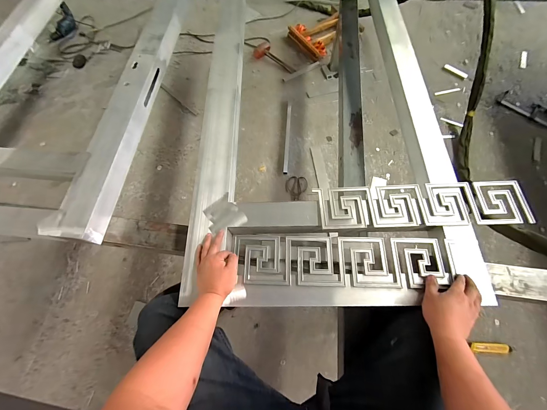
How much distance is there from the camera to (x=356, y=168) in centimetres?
83.7

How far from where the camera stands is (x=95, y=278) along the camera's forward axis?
3.495 ft

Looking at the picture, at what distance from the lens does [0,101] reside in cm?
151.5

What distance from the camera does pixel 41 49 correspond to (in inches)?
70.85

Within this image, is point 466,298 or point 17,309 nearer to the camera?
point 466,298

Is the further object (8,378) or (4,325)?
(4,325)

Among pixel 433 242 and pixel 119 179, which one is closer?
pixel 433 242

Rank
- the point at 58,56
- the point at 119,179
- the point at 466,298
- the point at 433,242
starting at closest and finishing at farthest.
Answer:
the point at 466,298 → the point at 433,242 → the point at 119,179 → the point at 58,56

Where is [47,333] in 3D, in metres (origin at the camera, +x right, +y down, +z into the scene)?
(-0.947, 0.537, 1.002)

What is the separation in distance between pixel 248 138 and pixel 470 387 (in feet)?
4.109

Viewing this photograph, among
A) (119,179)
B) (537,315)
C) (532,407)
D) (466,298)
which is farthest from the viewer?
(537,315)

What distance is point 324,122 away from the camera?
4.464ft

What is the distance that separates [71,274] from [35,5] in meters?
1.225

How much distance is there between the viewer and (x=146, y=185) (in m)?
1.271

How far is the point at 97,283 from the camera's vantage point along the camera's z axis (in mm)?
1053

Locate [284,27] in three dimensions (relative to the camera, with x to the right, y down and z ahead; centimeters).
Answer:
(8.0, -126.7, 171.2)

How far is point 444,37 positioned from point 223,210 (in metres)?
1.979

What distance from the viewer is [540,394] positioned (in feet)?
2.927

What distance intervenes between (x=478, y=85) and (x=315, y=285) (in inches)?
54.53

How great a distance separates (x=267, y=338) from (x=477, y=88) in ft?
5.120

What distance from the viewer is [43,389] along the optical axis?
2.935ft

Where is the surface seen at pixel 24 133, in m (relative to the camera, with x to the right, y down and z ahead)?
(-1.518, -0.437, 1.461)

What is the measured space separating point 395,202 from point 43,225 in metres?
0.931
